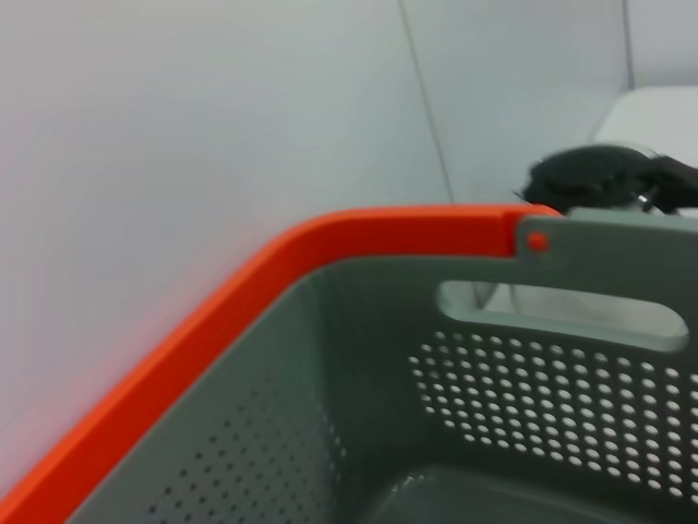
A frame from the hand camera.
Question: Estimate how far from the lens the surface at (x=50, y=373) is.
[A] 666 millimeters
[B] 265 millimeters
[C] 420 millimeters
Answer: B

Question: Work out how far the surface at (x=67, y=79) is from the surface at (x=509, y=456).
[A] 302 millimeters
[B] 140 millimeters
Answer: A

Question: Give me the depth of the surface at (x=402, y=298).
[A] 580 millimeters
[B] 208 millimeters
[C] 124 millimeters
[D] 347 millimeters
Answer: D

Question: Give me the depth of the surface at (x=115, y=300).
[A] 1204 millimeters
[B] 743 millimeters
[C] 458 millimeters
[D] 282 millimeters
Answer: D

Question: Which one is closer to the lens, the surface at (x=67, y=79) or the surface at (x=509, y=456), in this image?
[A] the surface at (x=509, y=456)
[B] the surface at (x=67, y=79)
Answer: B

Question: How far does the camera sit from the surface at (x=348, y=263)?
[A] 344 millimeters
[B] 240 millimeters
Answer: A

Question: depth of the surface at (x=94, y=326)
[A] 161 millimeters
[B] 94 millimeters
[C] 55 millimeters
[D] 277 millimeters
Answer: D

